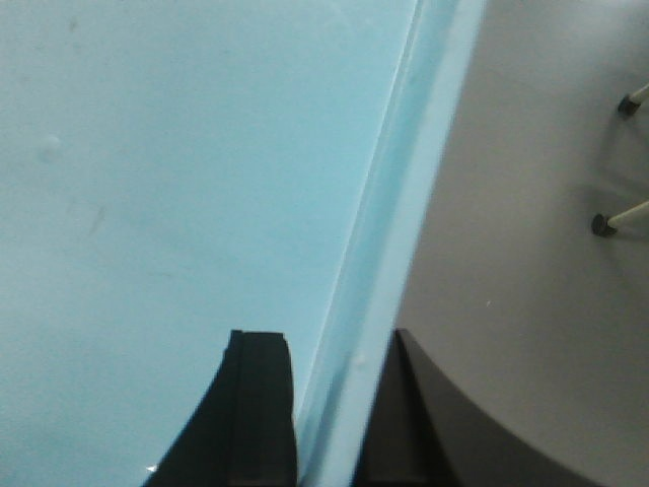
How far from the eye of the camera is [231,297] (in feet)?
0.661

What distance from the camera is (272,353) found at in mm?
100

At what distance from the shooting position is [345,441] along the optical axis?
9.0cm

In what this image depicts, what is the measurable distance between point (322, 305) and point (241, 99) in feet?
0.297

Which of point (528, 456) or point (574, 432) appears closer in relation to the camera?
point (528, 456)

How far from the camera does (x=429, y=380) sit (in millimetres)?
90

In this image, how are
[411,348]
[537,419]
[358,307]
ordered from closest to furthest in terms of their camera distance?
[411,348], [358,307], [537,419]

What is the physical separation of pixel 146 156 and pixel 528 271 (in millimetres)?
1010

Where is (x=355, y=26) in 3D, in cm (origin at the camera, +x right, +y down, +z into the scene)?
(1.4, -8.7, 21.8)

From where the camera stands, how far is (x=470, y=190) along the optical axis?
1.088 metres

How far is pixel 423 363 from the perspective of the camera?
0.319 ft

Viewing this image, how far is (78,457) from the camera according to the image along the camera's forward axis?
0.669 ft

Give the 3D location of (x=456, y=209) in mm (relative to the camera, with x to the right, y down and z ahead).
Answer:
(285, -40, 1078)

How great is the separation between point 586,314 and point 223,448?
3.761 feet

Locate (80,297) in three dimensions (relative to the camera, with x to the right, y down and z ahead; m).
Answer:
(-0.096, 0.027, 0.199)

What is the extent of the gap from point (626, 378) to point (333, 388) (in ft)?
3.808

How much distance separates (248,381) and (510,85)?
116.0cm

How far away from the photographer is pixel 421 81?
20.8 cm

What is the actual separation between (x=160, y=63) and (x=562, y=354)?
1059mm

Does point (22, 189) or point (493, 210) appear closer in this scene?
point (22, 189)

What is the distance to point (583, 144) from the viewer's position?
1.133m

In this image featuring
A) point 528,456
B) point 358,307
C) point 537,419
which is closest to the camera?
point 528,456

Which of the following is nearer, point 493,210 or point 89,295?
point 89,295
